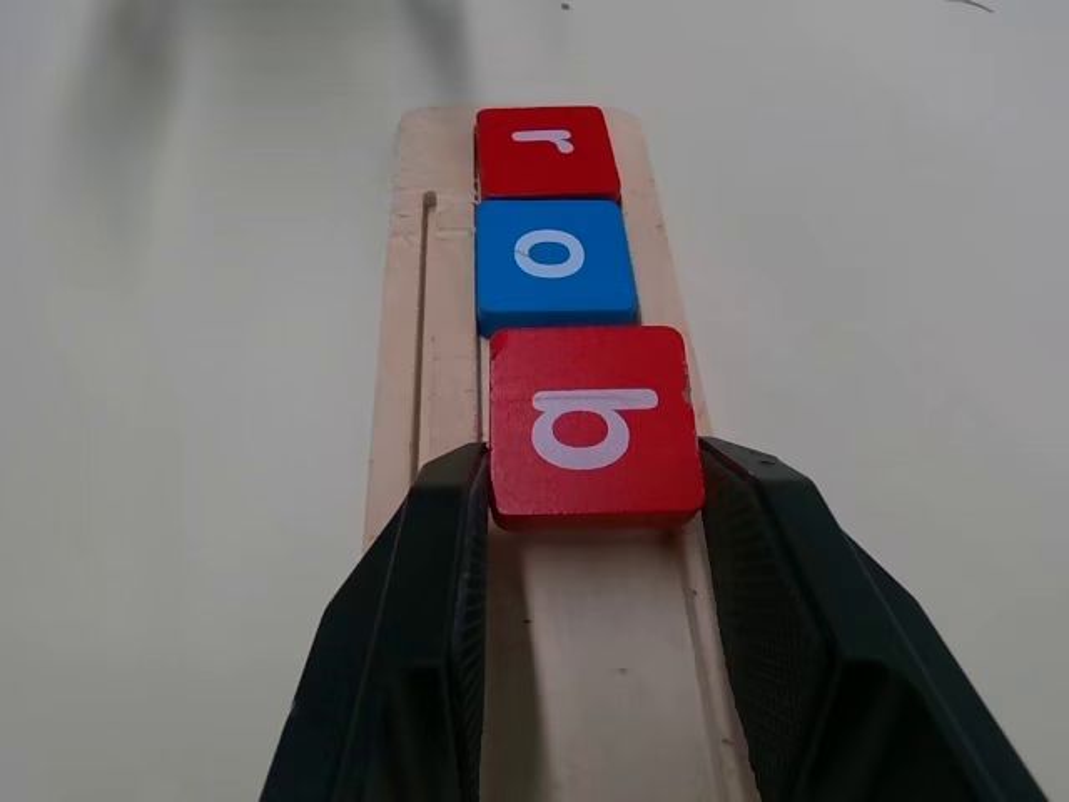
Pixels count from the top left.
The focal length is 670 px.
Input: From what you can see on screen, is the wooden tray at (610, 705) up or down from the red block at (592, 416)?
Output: Down.
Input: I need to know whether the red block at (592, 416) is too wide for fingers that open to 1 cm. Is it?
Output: Yep.
